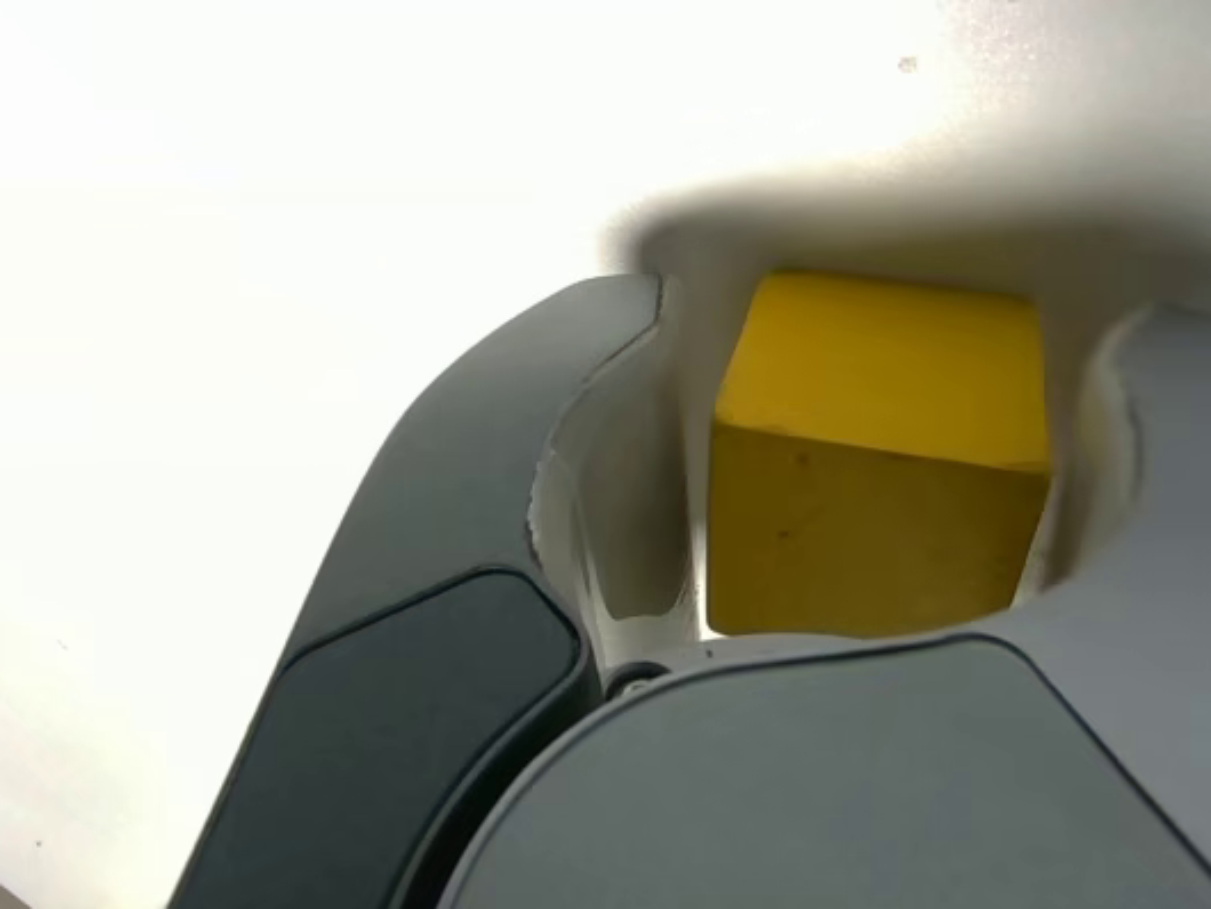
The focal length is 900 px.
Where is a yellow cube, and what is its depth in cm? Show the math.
Location: (878, 457)
Edge pixels: (712, 452), (1048, 458)
Size in pixels = sqrt((1048 - 712)**2 + (458 - 452)**2) = 336 px
Real size ~ 3.9 cm
Depth = focal length * real size / size in pixels = 900 * 3.9 / 336 = 10.4 cm
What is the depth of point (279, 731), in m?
0.065
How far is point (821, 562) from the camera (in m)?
0.115
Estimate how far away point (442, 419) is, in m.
0.092
